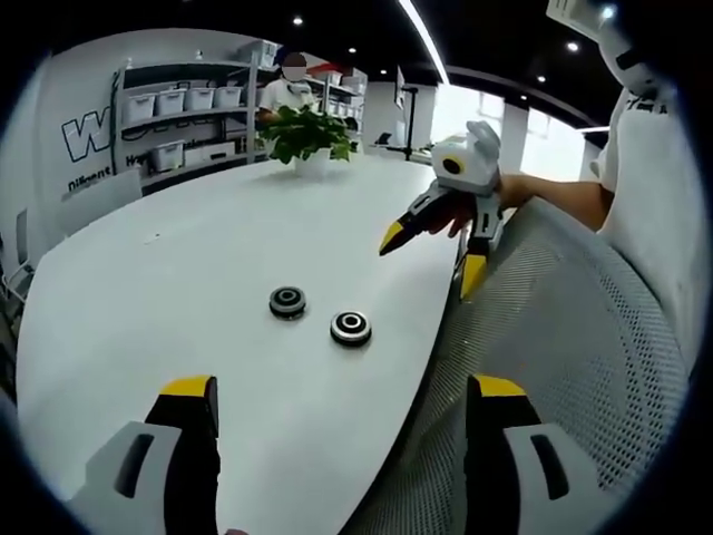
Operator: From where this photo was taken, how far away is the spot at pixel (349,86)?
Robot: ~337.2 cm
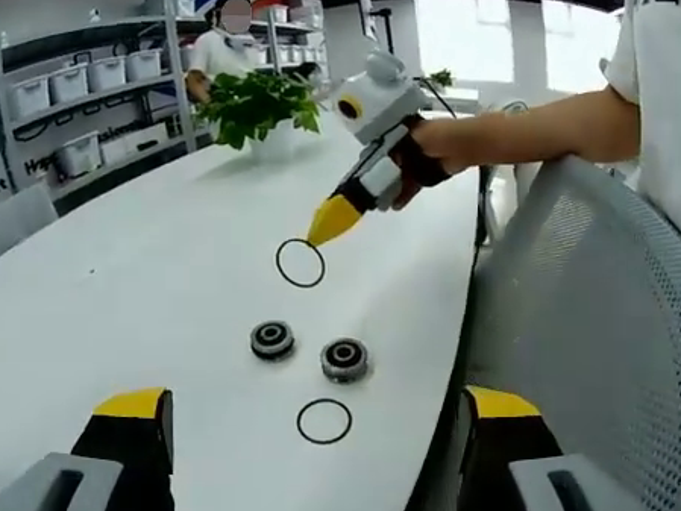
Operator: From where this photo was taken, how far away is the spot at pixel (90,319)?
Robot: ~34.7 cm
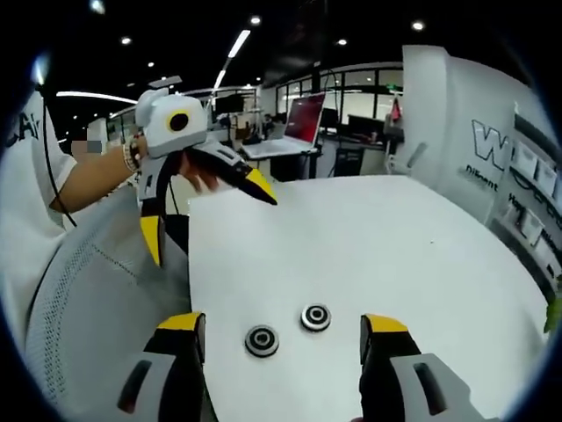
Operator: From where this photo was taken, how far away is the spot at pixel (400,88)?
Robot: ~206.1 cm
